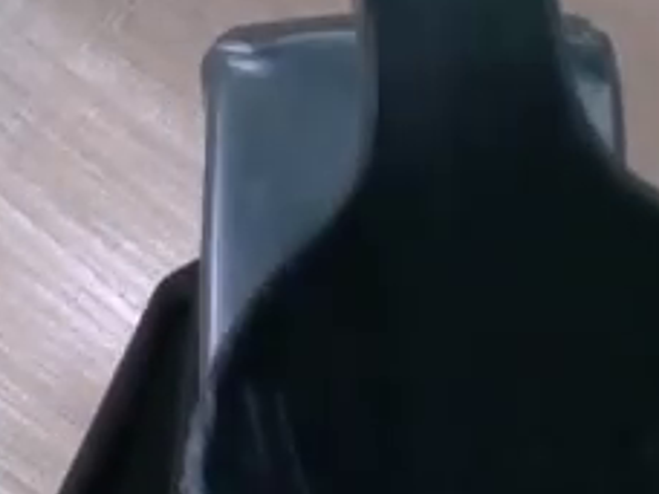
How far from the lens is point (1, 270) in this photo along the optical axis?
29.6 centimetres

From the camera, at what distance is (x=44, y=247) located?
0.304m

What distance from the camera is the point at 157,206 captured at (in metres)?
0.322

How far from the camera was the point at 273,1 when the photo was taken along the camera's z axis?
1.184 feet

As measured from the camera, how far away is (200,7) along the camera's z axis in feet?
1.146

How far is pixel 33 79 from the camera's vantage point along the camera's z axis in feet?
1.042

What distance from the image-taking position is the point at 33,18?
32.3 centimetres

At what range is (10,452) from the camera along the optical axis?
283mm

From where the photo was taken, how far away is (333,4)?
1.211ft
